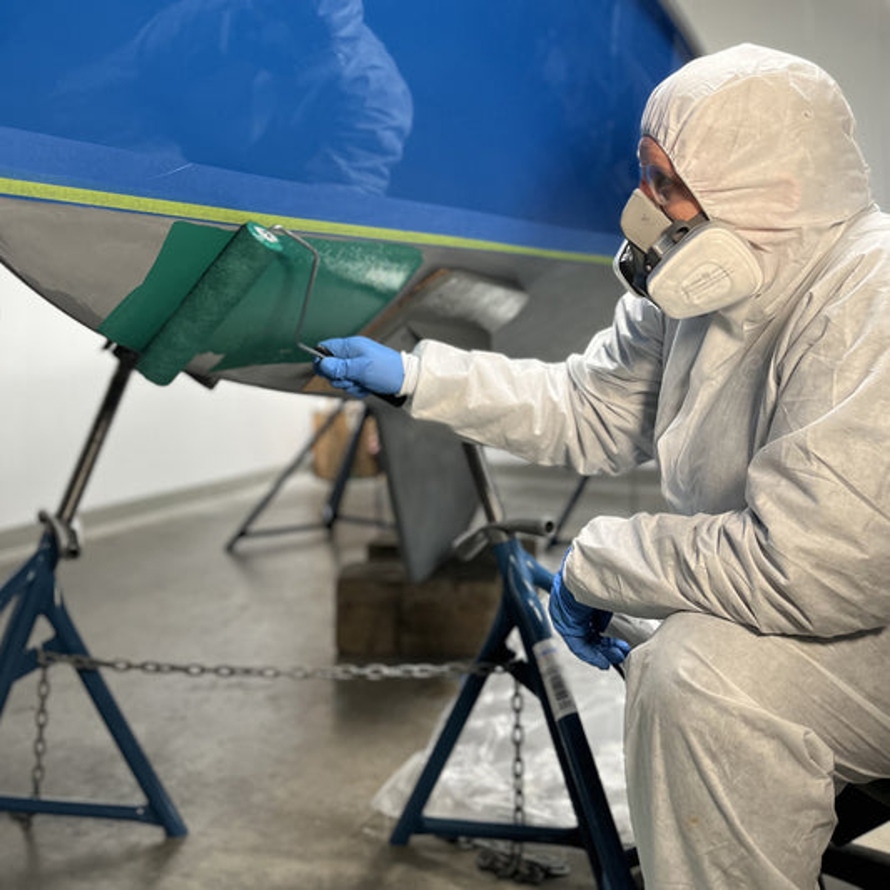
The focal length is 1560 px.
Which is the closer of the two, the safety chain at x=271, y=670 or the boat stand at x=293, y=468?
the safety chain
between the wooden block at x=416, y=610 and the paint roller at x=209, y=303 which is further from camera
the wooden block
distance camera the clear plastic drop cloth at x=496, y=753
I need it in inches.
110.1 inches
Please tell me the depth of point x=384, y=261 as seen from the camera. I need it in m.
2.220 metres
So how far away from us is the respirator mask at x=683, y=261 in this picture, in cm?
192.7 centimetres
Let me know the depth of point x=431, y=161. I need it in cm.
219.0 centimetres
